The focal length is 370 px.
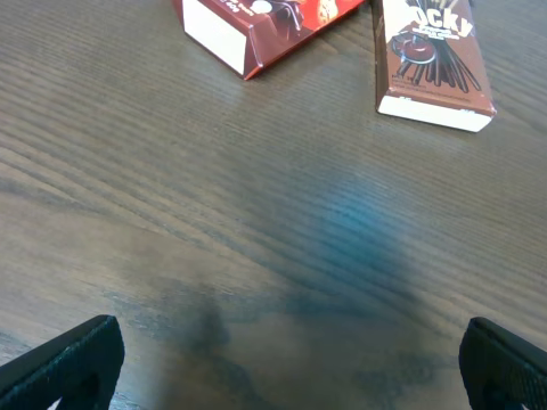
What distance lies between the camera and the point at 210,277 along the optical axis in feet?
0.602

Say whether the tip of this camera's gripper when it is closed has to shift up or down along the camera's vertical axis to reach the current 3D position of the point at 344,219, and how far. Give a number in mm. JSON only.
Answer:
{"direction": "up", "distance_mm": 26}

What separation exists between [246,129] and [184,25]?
0.093m

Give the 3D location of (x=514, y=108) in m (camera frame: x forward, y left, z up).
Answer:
(0.281, -0.190, 0.076)

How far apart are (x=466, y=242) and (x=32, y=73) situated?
0.277 meters

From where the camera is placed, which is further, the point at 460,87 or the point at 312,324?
the point at 460,87

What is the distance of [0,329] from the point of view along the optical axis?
0.524 ft

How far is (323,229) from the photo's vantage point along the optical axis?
0.674ft

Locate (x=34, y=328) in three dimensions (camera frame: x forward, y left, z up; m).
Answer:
(0.162, 0.102, -0.053)

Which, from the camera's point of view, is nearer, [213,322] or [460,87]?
[213,322]

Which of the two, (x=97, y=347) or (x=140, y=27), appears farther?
(x=140, y=27)

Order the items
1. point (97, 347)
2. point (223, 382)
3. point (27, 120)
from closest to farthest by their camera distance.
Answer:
point (97, 347) < point (223, 382) < point (27, 120)

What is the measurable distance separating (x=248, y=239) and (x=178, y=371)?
0.230 ft

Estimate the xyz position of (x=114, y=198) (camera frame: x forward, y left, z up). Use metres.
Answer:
(0.195, 0.082, 0.003)

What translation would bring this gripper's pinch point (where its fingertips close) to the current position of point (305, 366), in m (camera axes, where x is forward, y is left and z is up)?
(0.076, -0.012, -0.041)

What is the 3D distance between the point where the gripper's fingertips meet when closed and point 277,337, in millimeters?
85

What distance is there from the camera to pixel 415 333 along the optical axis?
186 mm

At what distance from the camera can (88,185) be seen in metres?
0.196

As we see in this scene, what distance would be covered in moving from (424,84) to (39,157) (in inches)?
9.07

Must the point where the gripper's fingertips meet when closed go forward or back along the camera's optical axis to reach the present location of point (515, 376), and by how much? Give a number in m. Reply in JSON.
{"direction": "back", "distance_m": 0.024}

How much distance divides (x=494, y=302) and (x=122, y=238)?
202mm

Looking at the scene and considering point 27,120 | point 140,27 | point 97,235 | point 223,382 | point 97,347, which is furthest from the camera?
point 140,27

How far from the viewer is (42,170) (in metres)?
0.196

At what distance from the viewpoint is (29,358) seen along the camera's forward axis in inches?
2.81

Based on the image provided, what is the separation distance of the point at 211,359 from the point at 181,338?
1.6cm

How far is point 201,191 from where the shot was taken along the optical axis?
20.4cm

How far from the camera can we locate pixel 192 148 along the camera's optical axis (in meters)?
0.216
